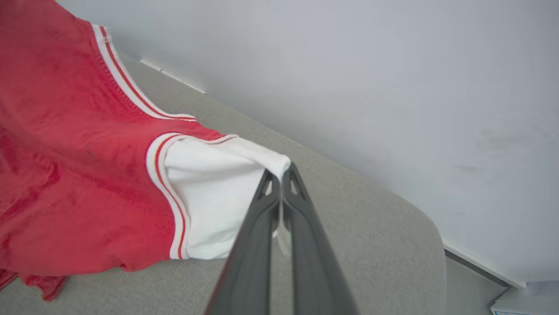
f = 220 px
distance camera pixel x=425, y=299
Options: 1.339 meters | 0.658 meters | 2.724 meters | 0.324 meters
0.324 meters
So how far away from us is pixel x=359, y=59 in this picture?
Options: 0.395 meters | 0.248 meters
0.395 meters
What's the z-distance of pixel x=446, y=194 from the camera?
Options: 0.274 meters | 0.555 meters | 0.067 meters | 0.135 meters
0.555 meters
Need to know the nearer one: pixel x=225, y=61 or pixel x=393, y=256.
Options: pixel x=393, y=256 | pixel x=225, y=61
pixel x=393, y=256
